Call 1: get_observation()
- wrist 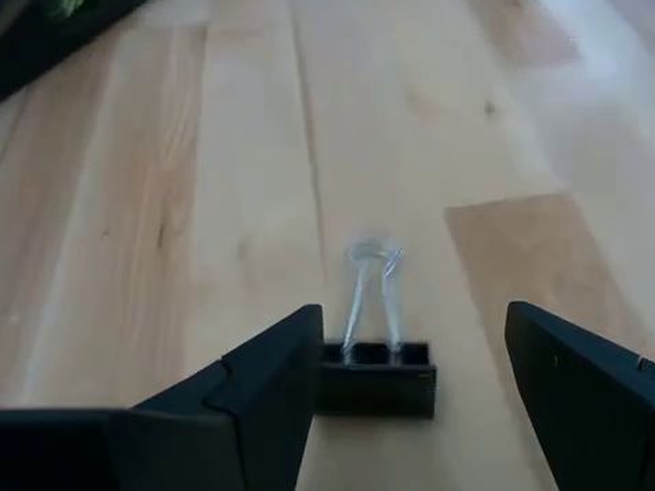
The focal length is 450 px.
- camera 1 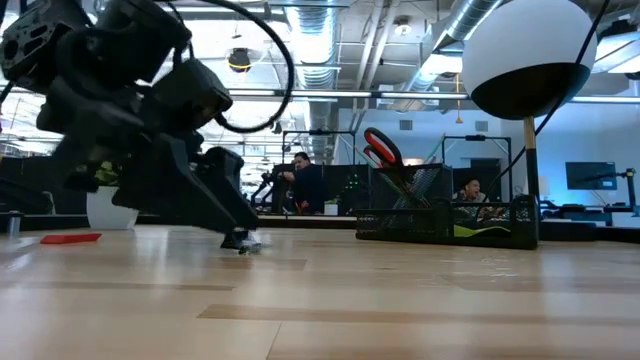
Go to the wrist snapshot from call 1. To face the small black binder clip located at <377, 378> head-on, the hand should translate 1.0 cm to the left and 1.5 cm down.
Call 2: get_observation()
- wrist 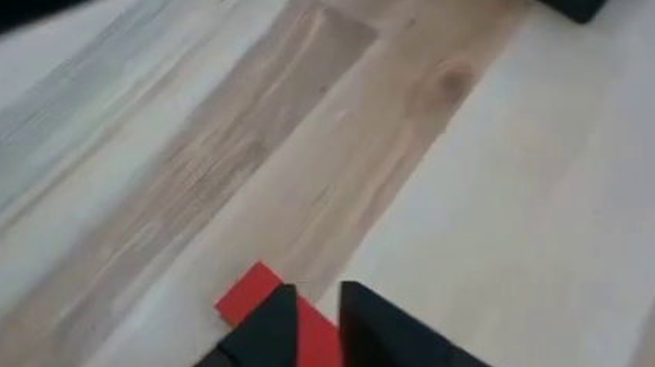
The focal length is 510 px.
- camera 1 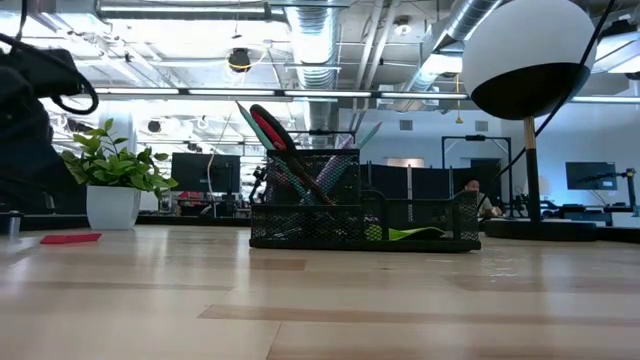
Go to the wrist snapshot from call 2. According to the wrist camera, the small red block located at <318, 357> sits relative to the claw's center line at 3.6 cm down.
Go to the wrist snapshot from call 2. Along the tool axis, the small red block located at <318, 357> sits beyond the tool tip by 3.3 cm.
